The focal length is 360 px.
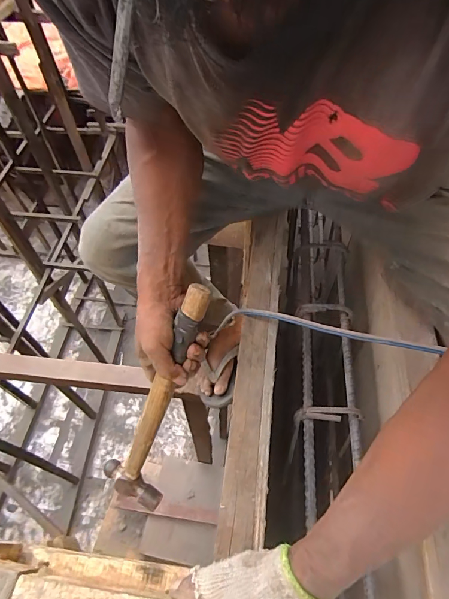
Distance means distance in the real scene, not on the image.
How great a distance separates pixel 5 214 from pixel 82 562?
2.275 metres

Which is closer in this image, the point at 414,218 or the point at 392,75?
the point at 392,75

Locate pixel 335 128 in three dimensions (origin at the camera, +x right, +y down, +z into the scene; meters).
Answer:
(0.078, -0.120, 0.251)

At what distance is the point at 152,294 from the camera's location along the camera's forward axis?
42.3 cm

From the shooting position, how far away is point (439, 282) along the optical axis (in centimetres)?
42.6

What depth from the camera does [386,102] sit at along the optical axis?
0.681 feet

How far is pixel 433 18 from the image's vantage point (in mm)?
161

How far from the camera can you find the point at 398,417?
288mm

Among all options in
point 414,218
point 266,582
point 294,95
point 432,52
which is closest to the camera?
point 432,52

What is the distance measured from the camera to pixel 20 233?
2520 mm

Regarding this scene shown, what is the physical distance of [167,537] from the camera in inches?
57.81

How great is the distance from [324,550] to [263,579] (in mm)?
57

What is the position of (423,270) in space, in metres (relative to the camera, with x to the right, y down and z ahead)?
(0.243, -0.036, 0.438)

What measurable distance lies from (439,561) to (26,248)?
2827 millimetres

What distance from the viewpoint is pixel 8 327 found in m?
2.362

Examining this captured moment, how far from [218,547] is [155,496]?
207 millimetres

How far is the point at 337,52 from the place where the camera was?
18.9 centimetres

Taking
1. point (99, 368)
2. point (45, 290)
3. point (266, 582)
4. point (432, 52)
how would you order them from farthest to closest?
point (45, 290) → point (99, 368) → point (266, 582) → point (432, 52)

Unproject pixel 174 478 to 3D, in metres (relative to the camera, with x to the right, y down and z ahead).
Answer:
(-0.234, 0.840, 1.675)

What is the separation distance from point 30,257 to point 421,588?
2.820 metres

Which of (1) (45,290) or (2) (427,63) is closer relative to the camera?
(2) (427,63)

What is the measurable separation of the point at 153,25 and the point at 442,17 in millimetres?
165

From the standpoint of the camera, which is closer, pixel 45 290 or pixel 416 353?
pixel 416 353
